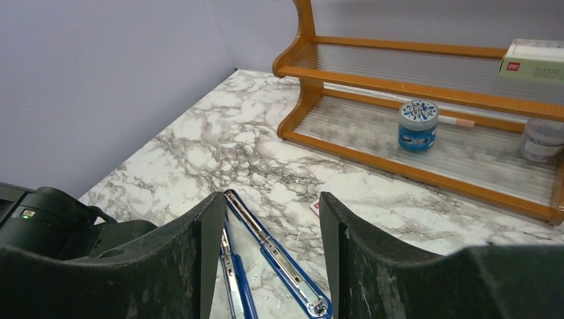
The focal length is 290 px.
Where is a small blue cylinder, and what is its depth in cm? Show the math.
Pixel: (418, 111)
Edge pixels: (398, 124), (436, 127)
Span in pixels = sqrt((436 - 398)^2 + (127 - 124)^2) = 38 px
Actual span ≈ 6.2 cm
Depth = focal length * actual span / span in pixels = 290 * 6.2 / 38 = 47.3 cm
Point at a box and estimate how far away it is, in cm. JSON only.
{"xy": [533, 58], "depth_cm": 36.9}
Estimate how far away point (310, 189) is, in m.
0.55
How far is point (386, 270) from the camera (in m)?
0.05
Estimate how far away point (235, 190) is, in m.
0.56
